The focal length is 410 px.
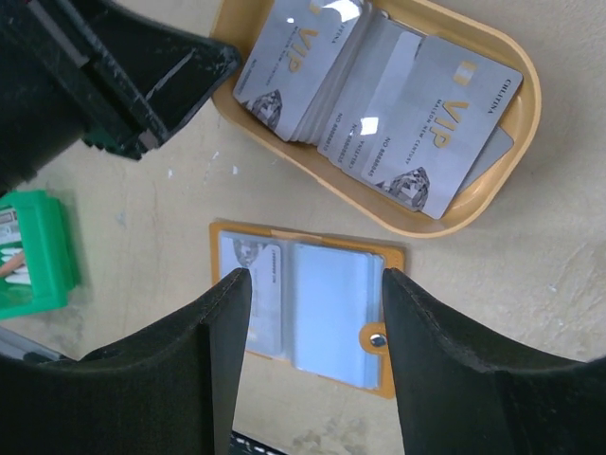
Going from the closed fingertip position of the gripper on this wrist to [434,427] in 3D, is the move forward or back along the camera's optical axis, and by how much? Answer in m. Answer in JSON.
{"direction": "back", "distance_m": 0.069}

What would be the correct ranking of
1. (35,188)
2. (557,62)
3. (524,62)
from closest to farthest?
(524,62) < (557,62) < (35,188)

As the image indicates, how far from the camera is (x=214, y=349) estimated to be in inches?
3.80

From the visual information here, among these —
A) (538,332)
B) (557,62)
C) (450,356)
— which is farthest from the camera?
(538,332)

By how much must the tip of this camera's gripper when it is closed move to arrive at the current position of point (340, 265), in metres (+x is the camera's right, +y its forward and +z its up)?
(0.020, 0.117, -0.007)

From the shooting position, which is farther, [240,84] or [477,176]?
[240,84]

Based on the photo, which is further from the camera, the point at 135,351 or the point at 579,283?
the point at 579,283

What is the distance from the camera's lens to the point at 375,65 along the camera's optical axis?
0.754 ft

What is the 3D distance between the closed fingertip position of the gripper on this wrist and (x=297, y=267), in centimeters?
13.6

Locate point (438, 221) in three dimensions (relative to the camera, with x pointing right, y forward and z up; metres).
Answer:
(0.075, 0.224, 0.003)

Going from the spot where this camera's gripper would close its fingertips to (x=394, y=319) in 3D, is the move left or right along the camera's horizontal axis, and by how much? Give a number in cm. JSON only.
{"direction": "right", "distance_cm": 2.3}

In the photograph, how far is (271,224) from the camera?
0.304 metres

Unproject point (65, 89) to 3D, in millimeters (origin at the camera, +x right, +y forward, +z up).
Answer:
(-103, 182, 60)

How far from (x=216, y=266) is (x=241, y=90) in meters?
0.142

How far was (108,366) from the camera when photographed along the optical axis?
62mm

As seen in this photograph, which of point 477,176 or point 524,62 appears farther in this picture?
point 477,176

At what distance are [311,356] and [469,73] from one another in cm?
20.6

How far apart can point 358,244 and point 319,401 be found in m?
0.131

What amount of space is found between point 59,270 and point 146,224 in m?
0.128

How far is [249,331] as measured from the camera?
0.319 meters

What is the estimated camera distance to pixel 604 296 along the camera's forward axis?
20.0cm

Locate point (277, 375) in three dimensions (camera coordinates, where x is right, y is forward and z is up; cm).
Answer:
(-2.0, 32.6, -11.8)

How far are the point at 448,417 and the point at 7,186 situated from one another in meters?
0.203

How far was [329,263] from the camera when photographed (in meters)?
0.270

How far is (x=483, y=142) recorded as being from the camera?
8.32 inches

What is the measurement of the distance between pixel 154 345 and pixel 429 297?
0.230 ft

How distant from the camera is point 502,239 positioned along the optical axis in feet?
0.728
